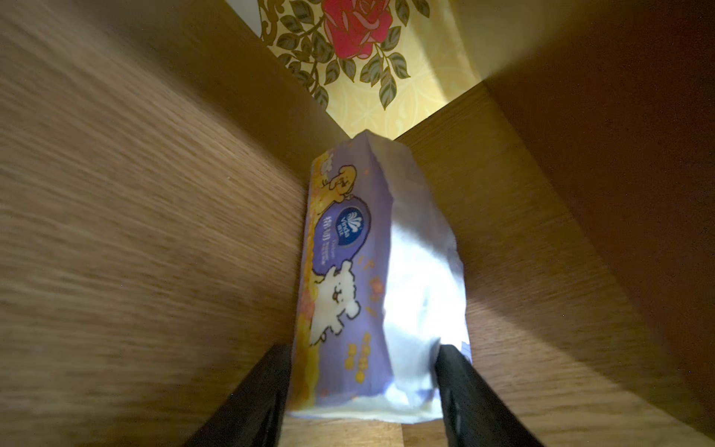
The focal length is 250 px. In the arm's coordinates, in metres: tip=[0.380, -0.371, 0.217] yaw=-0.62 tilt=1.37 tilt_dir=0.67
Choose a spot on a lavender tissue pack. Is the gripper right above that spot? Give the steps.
Lavender tissue pack: pixel (348, 271)
Spot straight below the gripper: (359, 358)
Gap right in the picture: about -0.013 m
Gap up in the picture: about 0.027 m
Picture right, in the arm's axes = (cos(yaw), sin(yaw)) = (cos(-0.62), sin(-0.62)) = (0.814, -0.581)
Picture up, in the arm's axes = (-sin(yaw), cos(yaw)) = (0.581, 0.814)
Move = gap right * picture right + gap up * picture up = -0.013 * (0.814, -0.581) + 0.027 * (0.581, 0.814) = (0.005, 0.030) m
Goal = tip + move = (0.380, -0.371) + (0.005, 0.030) = (0.385, -0.341) m
Distance to move = sqrt(0.005^2 + 0.030^2) = 0.030 m
Lined up (within 0.02 m)? 0.030 >= 0.02, so no
